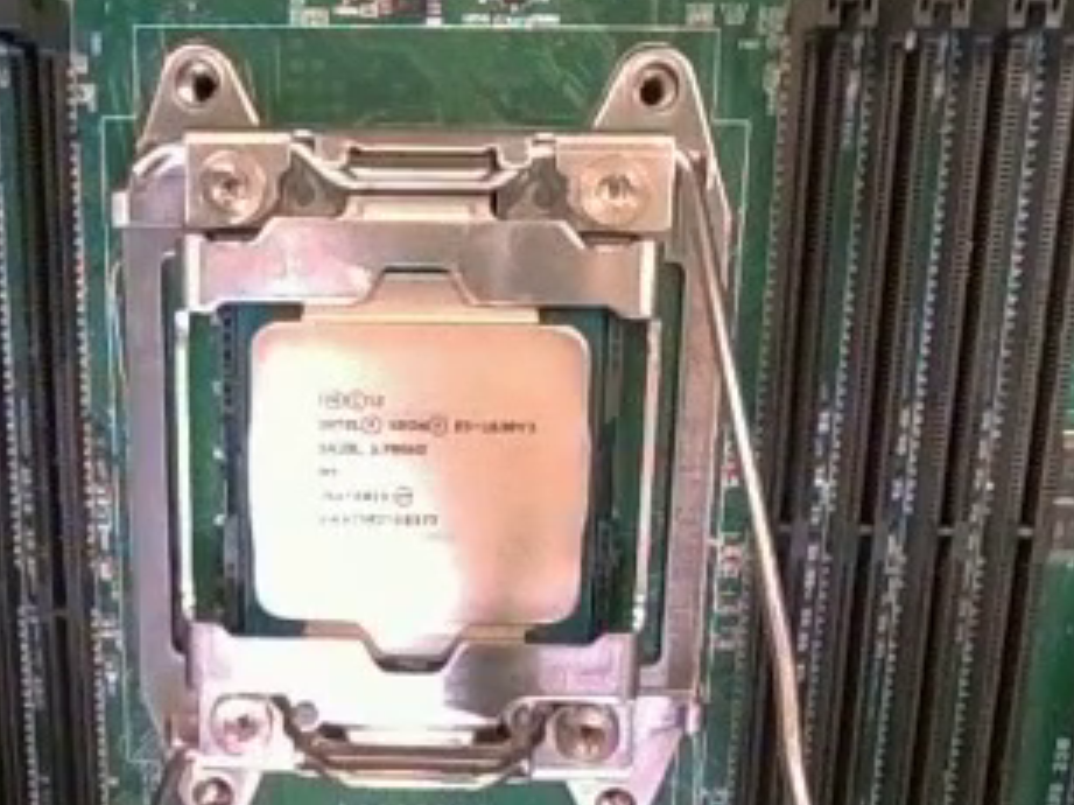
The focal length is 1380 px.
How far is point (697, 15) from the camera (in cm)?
16.4
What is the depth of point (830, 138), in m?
0.162
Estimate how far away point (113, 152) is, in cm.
17.2
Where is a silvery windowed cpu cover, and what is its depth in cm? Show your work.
Pixel: (421, 204)
Opposite edges: (126, 506), (759, 484)
Size in pixels = √((759 - 126)² + (506 - 484)²) = 633 px
True size ≈ 8.2 cm
Depth = focal length × true size / size in pixels = 1380 × 8.2 / 633 = 17.9 cm
